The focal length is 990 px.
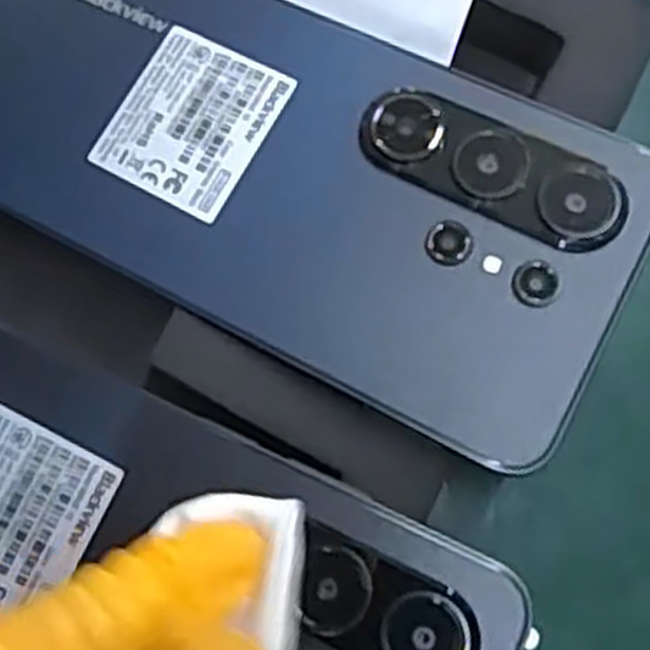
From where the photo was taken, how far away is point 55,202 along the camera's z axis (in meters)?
0.225

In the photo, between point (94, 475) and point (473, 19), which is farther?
point (473, 19)

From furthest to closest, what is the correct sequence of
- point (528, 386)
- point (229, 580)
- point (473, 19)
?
1. point (473, 19)
2. point (528, 386)
3. point (229, 580)

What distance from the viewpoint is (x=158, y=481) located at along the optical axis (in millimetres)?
209

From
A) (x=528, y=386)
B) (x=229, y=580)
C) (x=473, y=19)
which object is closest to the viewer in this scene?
(x=229, y=580)

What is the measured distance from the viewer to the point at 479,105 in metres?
0.221

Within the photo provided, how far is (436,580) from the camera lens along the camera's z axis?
0.198m

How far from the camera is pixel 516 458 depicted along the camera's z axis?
8.03 inches

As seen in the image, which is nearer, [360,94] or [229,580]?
[229,580]

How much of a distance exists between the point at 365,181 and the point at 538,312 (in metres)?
0.047

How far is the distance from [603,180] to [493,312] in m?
0.036

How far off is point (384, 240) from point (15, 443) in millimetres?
92

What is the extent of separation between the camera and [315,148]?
0.223 metres

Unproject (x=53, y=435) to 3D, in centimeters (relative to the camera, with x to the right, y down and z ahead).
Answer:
(-5.9, 2.4, 21.3)

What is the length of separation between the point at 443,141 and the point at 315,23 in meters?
0.044

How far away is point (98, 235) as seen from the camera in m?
0.223

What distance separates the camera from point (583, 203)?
0.212 metres

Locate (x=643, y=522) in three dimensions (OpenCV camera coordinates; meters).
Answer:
(0.076, 0.047, 0.249)

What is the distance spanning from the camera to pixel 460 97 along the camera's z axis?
22.2 centimetres

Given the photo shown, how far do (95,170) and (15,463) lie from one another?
0.225 feet

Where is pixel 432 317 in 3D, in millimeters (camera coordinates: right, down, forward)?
(22, -2, 213)

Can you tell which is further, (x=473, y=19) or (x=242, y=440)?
(x=473, y=19)
